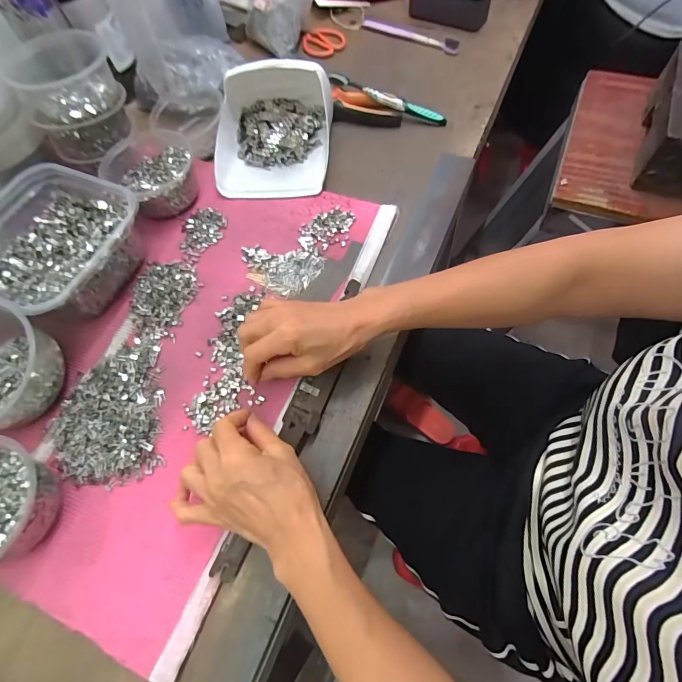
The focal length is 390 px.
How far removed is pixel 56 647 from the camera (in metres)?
0.336

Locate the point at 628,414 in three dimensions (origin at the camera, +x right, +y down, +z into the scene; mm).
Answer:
(207, 53, 271)

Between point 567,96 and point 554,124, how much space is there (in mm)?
87

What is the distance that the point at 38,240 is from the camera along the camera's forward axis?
48.6 cm

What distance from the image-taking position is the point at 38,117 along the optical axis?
1.595 feet

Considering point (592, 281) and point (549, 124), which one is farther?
point (549, 124)

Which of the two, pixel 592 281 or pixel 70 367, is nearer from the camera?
pixel 592 281

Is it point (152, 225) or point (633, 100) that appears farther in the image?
point (633, 100)

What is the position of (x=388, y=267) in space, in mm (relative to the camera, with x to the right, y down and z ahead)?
(57, -87, 467)

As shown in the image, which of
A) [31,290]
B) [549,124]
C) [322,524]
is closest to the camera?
[322,524]

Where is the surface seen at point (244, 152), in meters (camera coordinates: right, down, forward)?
(-0.136, -0.264, 0.560)

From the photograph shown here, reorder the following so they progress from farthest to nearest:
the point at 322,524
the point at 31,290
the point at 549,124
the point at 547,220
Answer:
the point at 549,124, the point at 547,220, the point at 31,290, the point at 322,524

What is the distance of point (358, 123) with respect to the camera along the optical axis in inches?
22.95

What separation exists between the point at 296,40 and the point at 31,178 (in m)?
0.472

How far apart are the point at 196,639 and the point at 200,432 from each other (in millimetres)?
172

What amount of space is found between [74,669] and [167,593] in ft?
0.318

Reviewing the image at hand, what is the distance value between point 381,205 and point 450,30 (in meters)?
0.406

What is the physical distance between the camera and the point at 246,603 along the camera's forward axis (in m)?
0.333

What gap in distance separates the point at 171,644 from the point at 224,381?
8.94 inches

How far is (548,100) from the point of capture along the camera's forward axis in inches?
42.12

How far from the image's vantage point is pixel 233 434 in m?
0.318

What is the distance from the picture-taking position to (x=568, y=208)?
0.540 meters

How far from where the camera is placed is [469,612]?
457 millimetres
